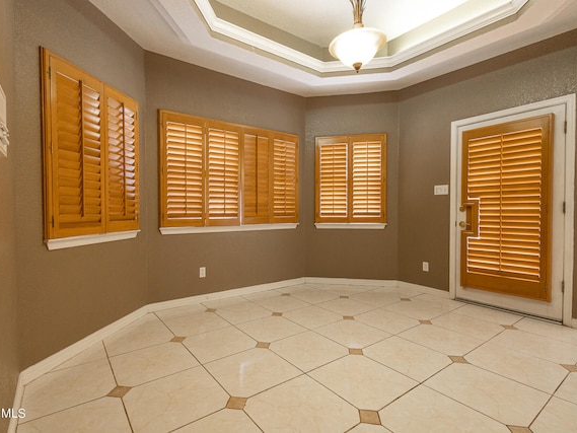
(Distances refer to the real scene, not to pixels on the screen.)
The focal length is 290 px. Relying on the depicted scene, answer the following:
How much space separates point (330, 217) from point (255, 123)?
1761mm

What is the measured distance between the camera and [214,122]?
3.57 m

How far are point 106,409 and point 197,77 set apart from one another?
3342 millimetres

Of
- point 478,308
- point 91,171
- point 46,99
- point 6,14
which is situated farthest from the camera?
point 478,308

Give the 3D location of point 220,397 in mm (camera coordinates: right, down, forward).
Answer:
(-423, 1116, 1768)

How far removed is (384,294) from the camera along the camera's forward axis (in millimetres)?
3969

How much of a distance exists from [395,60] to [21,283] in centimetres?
427

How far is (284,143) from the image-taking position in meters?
4.23

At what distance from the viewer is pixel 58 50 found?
2.12 meters

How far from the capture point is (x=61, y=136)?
212 centimetres

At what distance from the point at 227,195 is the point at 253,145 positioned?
0.79 metres

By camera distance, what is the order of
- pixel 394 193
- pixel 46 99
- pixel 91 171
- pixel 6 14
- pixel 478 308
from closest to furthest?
pixel 6 14 < pixel 46 99 < pixel 91 171 < pixel 478 308 < pixel 394 193

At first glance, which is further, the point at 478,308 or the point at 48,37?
the point at 478,308

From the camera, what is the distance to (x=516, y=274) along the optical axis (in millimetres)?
3216

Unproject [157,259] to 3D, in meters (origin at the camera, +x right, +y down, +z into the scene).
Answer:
(-1.50, 0.48, 3.23)

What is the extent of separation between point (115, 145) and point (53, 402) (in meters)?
2.03

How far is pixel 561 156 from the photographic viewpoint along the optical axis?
294cm

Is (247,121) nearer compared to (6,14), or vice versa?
(6,14)

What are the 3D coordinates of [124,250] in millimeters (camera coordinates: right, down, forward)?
(-1635, 341, 2804)

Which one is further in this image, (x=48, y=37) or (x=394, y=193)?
(x=394, y=193)

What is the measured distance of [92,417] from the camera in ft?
5.14

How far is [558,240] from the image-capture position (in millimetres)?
2979

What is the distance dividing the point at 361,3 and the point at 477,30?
130 cm
